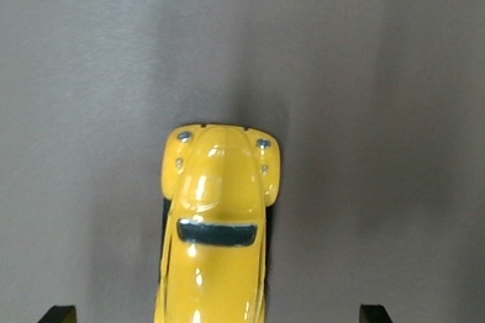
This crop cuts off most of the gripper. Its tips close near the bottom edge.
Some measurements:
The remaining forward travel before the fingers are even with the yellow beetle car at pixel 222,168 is 22 mm.
